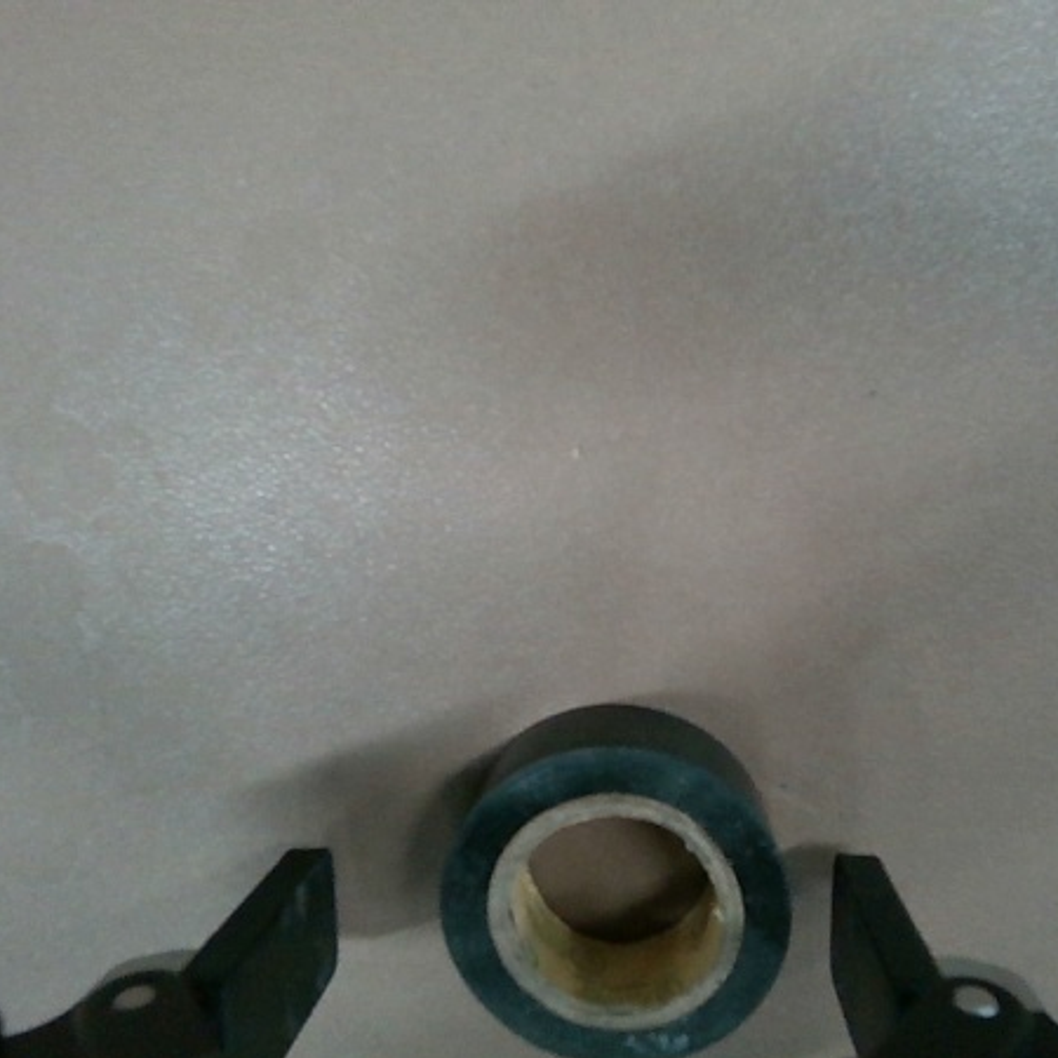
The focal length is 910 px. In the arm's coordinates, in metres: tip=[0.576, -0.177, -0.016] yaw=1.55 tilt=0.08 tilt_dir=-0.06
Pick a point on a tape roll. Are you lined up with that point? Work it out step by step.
Tape roll: pixel (657, 998)
Spot straight below the gripper: (582, 918)
Error right in the picture ≈ 0.013 m
Error up in the picture ≈ 0.003 m
Picture right, in the arm's axes = (cos(yaw), sin(yaw)) = (cos(1.55), sin(1.55)) = (0.021, 1.000)
Picture up, in the arm's axes = (-sin(yaw), cos(yaw)) = (-1.000, 0.021)
Move = error right × picture right + error up × picture up = 0.013 × (0.021, 1.000) + 0.003 × (-1.000, 0.021) = (-0.003, 0.013) m
Target = tip + move = (0.576, -0.177) + (-0.003, 0.013) = (0.573, -0.164) m
Distance to move = √((-0.003)² + 0.013²) = 0.013 m
Lined up (within 0.02 m)? 0.013 < 0.02, so yes
